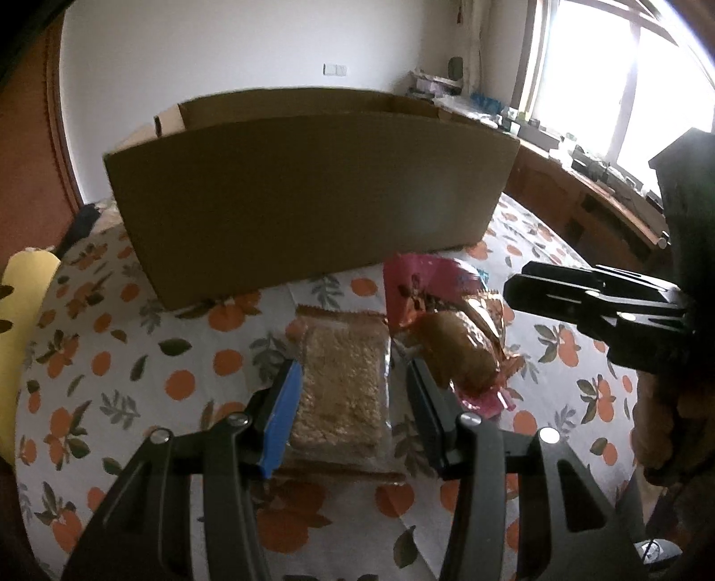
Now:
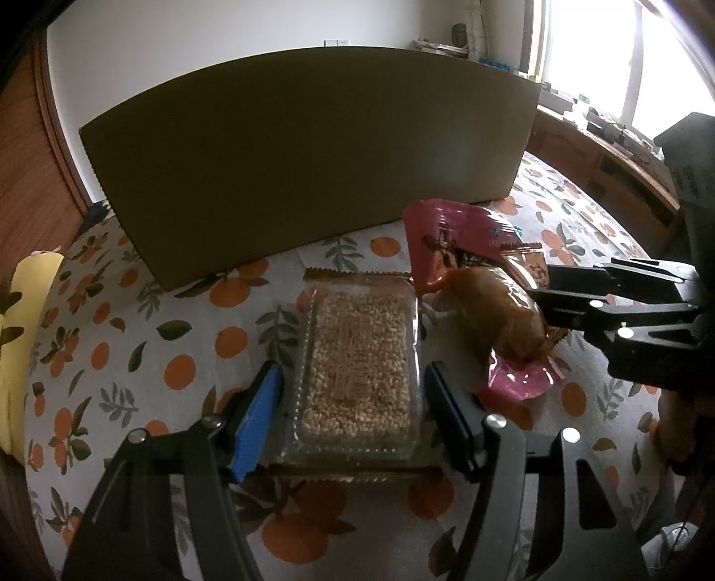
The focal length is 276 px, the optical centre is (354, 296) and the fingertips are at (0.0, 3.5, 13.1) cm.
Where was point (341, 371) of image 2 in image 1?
[325, 393]
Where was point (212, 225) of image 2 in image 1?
[217, 258]
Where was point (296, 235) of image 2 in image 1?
[287, 272]
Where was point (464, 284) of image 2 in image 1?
[430, 325]
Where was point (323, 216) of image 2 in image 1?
[313, 257]
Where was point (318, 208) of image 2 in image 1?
[309, 251]
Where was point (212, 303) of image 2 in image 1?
[210, 326]
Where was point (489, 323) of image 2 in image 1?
[449, 359]
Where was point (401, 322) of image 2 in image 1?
[376, 356]
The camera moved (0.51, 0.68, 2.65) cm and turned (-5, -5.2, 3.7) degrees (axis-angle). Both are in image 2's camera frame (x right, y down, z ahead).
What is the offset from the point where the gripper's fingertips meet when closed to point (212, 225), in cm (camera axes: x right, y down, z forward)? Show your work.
Same point in image 1: (217, 258)
Lens distortion: too large to triangulate
Estimated depth ~ 13.6 cm
Right of the camera ~ -8.0 cm
Down from the camera ~ -4.0 cm
Offset = (right, down, depth) - fingertips = (-8.0, -4.0, 13.6) - (0.0, 3.5, 13.1) = (-8.0, -7.5, 0.5) cm
Would the fingertips close on that exact spot? no
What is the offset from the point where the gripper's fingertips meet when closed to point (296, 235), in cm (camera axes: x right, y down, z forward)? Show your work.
Same point in image 1: (287, 272)
Lens distortion: small
Without the rotation = (287, 272) rotated by (5, 5.2, -3.7) degrees = (310, 252)
Parallax in y = 252 - 235 = 17 px
Pixels from centre = 252 - 296 = -44 px
Depth = (focal length * move down - pixels from centre * move ahead) / parallax = (276 * 0.68 - (-44) * 2.65) / 17 = (187.68 - (-116.6)) / 17 = 304.28 / 17 = 17.9 cm
Right of the camera ~ -4.0 cm
Down from the camera ~ -4.1 cm
Offset = (right, down, depth) - fingertips = (-4.0, -4.1, 17.9) - (0.0, 3.5, 13.1) = (-4.0, -7.6, 4.8) cm
Would the fingertips close on that exact spot? no
